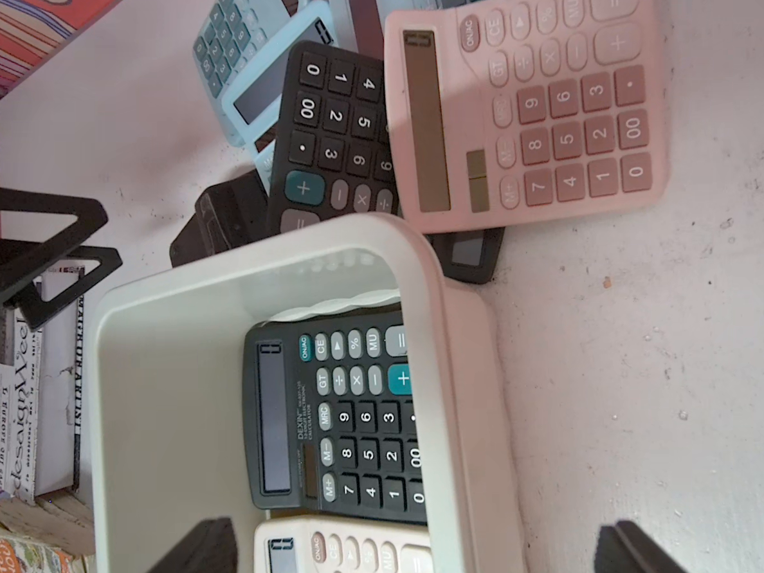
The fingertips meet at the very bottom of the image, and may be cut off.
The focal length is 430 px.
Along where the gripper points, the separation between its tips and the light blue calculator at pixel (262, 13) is 350 millimeters.
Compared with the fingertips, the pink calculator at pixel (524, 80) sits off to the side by 54 millimeters right.
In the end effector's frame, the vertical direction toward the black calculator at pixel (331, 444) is down.
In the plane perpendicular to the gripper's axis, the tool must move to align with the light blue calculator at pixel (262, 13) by 136 millimeters left and 126 millimeters up.
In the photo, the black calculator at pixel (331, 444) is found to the left of the gripper.
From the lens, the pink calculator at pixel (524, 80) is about 242 millimeters away.
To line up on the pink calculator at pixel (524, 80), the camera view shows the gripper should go up.
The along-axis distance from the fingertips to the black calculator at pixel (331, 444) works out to 152 millimeters.
